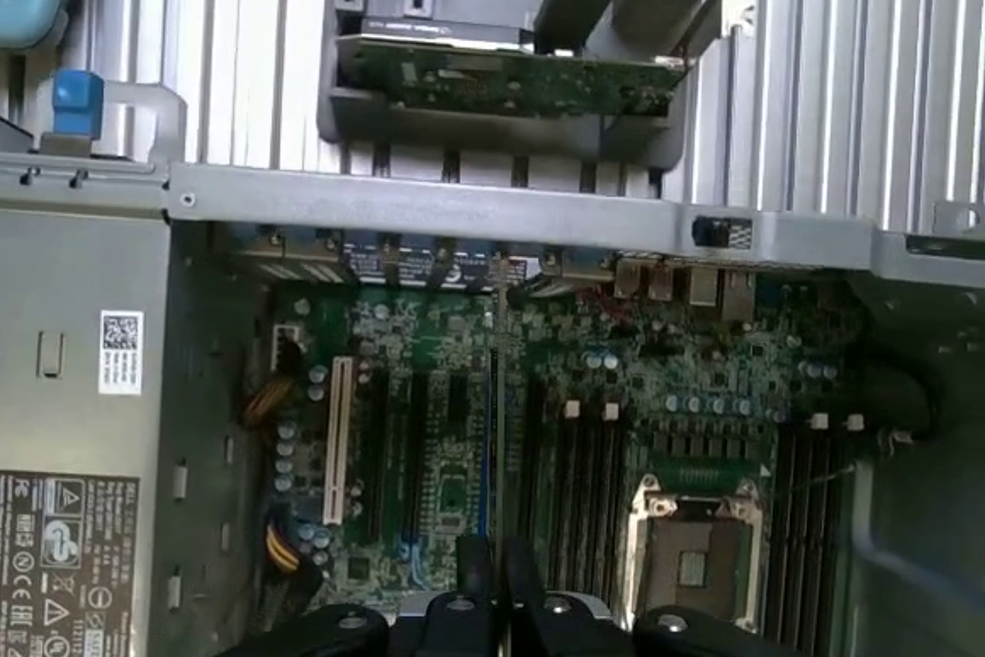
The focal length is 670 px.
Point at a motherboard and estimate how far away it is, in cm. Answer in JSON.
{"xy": [600, 423], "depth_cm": 36.0}
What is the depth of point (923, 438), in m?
0.33
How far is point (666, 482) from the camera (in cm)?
36.6
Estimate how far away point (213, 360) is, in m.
0.26
